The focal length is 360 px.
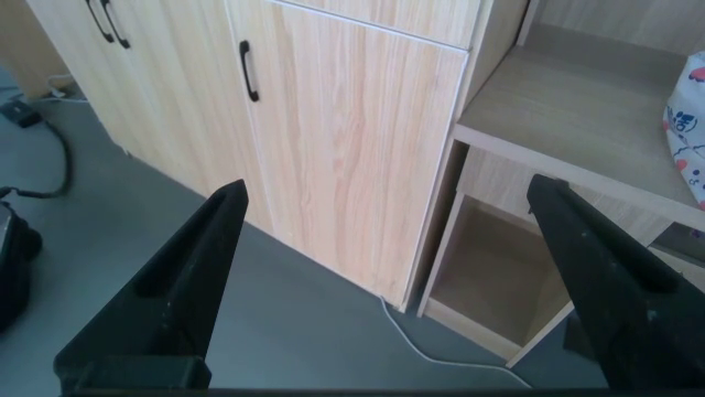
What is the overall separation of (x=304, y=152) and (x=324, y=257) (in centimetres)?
34.8

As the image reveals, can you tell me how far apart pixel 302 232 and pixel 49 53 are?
1.464 meters

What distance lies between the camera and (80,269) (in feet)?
3.586

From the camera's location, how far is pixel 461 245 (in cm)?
103.6

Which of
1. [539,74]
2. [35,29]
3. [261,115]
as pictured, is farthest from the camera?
[35,29]

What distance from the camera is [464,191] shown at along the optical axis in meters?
0.624

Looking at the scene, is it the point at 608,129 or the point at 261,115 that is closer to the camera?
the point at 608,129

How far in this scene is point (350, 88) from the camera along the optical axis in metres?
0.591

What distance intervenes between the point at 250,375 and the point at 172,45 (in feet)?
2.607

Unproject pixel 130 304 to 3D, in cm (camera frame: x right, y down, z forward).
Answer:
(-4.9, 2.1, 7.9)

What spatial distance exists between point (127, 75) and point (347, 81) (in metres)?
0.701

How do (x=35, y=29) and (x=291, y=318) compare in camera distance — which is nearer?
(x=291, y=318)

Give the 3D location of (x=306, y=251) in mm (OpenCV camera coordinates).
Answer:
(-134, 123, 1033)

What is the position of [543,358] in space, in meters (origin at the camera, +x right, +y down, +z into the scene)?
(0.494, 0.390, 0.952)

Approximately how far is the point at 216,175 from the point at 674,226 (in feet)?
3.265

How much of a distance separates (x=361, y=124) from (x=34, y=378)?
104.2 cm

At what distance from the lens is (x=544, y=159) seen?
0.499 meters

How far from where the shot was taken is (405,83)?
53.5cm

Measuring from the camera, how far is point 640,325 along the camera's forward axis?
78mm

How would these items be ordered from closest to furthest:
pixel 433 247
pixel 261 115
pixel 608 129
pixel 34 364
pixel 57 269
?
1. pixel 608 129
2. pixel 261 115
3. pixel 433 247
4. pixel 34 364
5. pixel 57 269

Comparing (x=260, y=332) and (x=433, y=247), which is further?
(x=260, y=332)

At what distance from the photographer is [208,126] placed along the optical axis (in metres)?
0.884

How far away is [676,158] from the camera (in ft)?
1.572
